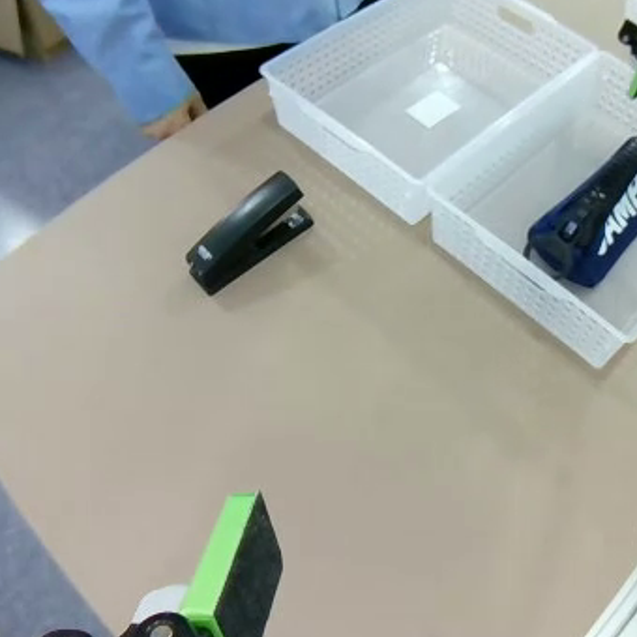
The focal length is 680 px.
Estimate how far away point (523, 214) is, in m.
0.64
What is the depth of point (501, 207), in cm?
64.7
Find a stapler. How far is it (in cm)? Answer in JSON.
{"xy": [250, 233], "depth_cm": 56.1}
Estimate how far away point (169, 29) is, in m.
0.71
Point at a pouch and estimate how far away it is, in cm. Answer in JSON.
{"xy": [615, 199], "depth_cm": 55.7}
